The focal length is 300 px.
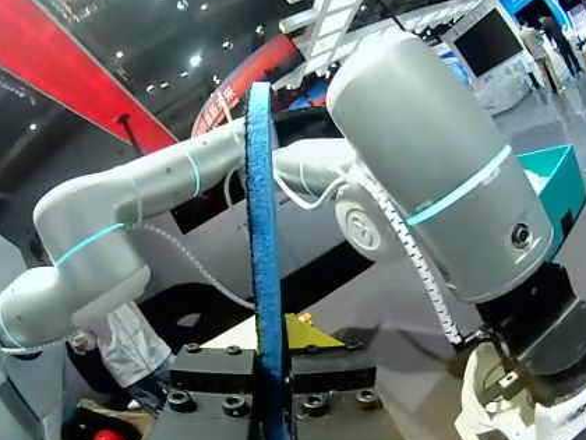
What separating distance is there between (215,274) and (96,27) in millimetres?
4879

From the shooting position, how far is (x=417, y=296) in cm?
66.2

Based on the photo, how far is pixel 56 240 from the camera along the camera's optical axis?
0.29 meters

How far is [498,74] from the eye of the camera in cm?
474.7

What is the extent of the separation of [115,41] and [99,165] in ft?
8.86

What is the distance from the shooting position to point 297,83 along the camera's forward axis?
21.678ft

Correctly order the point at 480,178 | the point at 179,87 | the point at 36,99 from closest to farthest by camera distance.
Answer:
1. the point at 480,178
2. the point at 36,99
3. the point at 179,87

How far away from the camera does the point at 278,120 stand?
266.2 cm

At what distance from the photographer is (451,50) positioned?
6029mm

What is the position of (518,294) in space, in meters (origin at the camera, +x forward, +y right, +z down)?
(0.154, 0.154, 0.051)

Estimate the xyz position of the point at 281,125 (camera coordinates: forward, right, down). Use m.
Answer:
(2.677, -0.105, -0.890)

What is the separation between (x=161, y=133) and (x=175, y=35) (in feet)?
7.25

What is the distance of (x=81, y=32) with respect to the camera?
3.46 meters

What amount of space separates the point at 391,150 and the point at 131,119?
6.92 metres

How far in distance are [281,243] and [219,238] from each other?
22.23 inches

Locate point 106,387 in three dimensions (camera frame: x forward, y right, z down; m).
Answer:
(2.475, -2.071, 1.947)

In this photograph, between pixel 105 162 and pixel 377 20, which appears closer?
pixel 105 162

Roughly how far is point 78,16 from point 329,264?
557.9cm

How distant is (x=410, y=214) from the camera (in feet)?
0.59

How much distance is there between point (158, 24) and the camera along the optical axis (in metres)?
4.29

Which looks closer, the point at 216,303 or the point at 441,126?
the point at 441,126

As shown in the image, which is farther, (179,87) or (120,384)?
(179,87)

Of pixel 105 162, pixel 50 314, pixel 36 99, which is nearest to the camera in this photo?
pixel 50 314
